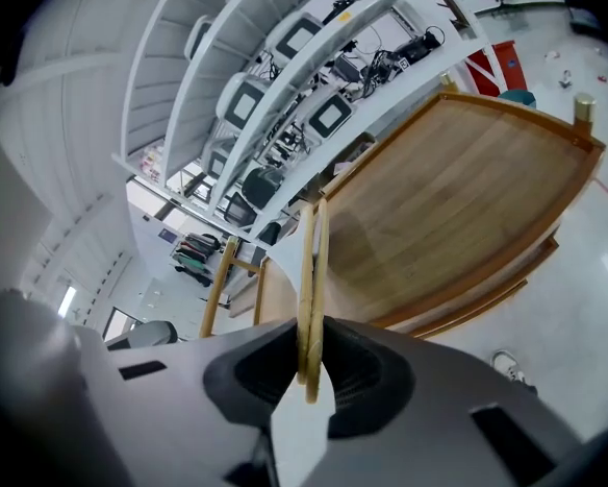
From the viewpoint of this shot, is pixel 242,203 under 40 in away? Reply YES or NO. NO
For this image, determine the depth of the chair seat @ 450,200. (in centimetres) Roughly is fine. 13 cm
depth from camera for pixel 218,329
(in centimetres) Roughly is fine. 283 cm
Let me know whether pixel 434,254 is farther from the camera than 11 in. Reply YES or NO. NO
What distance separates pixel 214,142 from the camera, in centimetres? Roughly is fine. 90 cm
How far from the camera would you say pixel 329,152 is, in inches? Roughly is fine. 29 in
